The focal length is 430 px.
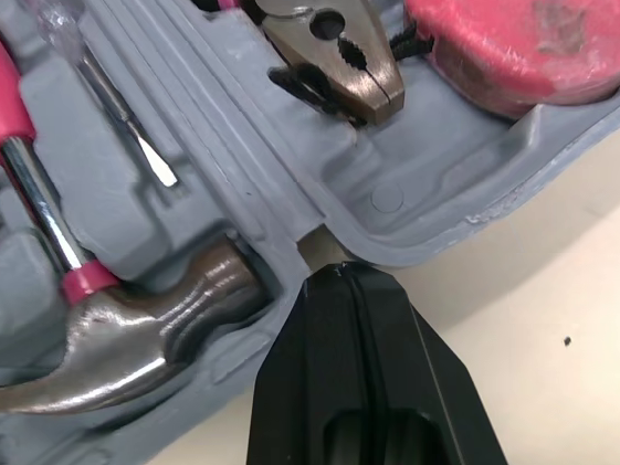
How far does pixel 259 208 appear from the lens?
0.102 meters

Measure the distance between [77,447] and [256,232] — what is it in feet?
0.212

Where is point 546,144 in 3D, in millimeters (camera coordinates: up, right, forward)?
(21, 56, 102)

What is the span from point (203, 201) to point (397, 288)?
0.181 ft

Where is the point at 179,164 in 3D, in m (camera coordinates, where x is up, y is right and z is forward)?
(0.018, -0.034, 0.112)

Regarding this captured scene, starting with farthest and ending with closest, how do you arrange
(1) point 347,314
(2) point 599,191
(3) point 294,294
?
(2) point 599,191 > (3) point 294,294 > (1) point 347,314

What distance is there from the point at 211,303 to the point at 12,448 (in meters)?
0.064

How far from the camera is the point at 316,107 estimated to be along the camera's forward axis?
0.110 meters

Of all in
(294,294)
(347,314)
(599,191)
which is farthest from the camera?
(599,191)

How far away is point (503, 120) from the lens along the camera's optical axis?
116 mm

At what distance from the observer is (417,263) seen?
0.310 feet

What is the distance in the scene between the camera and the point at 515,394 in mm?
107

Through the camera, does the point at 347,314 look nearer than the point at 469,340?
Yes

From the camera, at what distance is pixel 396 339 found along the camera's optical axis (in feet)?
0.222

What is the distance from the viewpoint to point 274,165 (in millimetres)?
106

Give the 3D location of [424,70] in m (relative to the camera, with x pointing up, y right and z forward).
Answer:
(0.045, 0.032, 0.120)

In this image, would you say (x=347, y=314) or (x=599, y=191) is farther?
(x=599, y=191)

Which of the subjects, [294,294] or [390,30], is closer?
[294,294]

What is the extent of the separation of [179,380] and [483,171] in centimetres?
9.0

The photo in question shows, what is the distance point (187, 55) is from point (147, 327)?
0.072m

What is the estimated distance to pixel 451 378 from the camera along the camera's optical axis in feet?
0.211

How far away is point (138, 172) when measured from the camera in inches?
4.35
